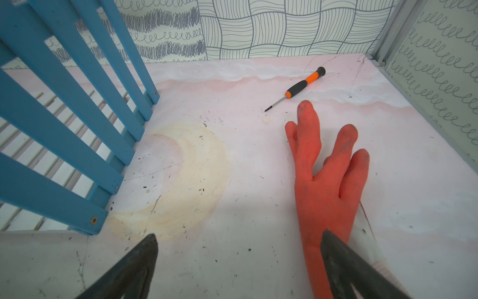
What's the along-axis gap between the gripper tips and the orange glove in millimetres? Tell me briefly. Estimated 54 mm.
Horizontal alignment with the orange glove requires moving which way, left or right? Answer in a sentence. That's right.
